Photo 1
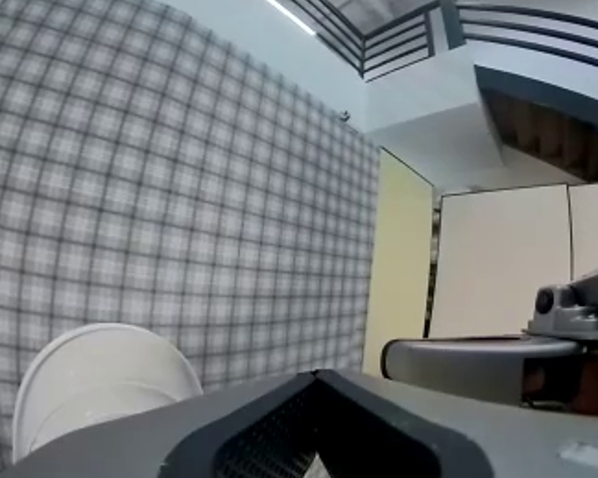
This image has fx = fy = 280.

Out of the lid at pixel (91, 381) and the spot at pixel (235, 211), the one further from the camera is the spot at pixel (235, 211).
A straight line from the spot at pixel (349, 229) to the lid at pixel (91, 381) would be 100 centimetres long.
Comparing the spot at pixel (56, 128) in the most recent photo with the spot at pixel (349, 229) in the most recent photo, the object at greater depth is the spot at pixel (349, 229) in the most recent photo.
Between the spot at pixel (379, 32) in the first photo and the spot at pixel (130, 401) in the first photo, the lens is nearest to the spot at pixel (130, 401) in the first photo.
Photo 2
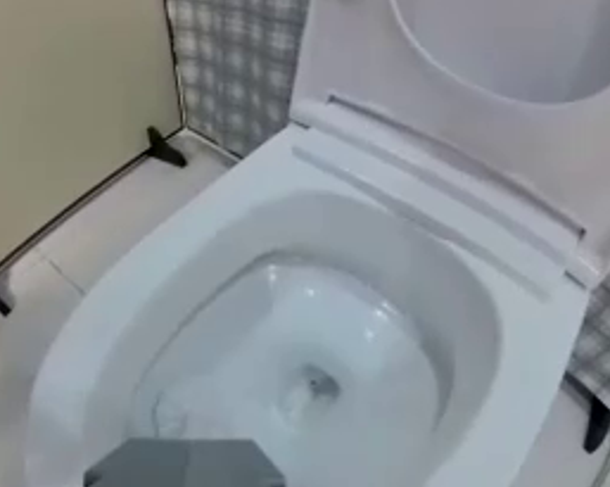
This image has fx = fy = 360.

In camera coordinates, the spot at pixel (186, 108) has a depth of 114 centimetres.
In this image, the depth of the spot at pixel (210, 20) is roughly 88 centimetres.
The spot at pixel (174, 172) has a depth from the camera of 108 centimetres.
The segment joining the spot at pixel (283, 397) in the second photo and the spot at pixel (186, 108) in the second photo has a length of 100 centimetres.
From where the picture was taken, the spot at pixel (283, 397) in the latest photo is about 46 centimetres away.
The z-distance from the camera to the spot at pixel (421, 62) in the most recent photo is 36 centimetres.
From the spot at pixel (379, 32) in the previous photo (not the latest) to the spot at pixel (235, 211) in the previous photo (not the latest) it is 306 centimetres.
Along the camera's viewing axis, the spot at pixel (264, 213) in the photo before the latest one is 86 centimetres out.
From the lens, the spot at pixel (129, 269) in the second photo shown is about 28 centimetres away.
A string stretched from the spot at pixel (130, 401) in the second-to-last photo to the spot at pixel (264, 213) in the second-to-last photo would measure 61 centimetres.
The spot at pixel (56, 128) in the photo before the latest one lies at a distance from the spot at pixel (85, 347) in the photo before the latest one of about 47 centimetres.
